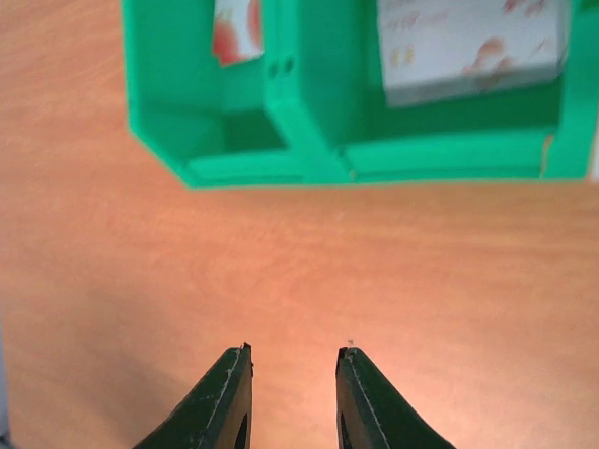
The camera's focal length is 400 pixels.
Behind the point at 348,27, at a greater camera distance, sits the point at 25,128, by 10.7 inches.
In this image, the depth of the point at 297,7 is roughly 7.0 inches.
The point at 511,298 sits 8.5 inches from the camera.
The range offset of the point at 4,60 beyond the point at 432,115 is 10.8 inches.
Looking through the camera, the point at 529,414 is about 8.5 inches away.
